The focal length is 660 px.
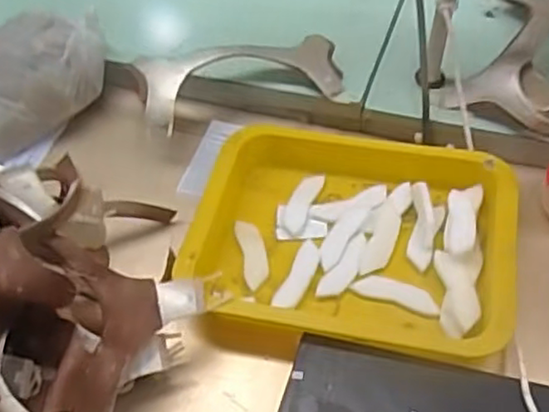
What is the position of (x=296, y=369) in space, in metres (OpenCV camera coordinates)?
(0.016, 0.117, 0.468)

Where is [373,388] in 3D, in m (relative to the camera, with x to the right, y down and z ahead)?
(0.069, 0.127, 0.454)

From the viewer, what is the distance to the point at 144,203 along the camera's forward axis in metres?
0.585

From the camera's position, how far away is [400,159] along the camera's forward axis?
0.588m

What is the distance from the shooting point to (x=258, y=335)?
1.670 ft

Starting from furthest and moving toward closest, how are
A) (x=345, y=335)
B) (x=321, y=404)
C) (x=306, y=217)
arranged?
(x=306, y=217), (x=345, y=335), (x=321, y=404)

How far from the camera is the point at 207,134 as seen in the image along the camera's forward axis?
65.5cm

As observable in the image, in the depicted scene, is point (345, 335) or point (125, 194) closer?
point (345, 335)

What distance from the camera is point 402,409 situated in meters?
0.443

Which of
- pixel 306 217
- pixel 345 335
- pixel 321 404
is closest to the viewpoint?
pixel 321 404

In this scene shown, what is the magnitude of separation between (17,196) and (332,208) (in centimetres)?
25.6

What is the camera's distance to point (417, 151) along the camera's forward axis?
22.99 inches

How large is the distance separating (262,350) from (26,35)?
1.254ft

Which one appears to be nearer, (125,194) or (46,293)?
(46,293)

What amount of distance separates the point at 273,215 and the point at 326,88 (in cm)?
13.7

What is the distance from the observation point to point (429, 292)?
1.698 feet

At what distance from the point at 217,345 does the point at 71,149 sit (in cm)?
25.3

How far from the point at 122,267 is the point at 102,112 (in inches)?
7.47

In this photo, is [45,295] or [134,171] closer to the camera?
[45,295]

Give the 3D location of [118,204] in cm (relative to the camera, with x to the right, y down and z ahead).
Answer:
(-13.3, -0.1, 56.4)

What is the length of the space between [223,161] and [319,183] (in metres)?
0.090

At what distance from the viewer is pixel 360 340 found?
1.628 feet

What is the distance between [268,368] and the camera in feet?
1.612
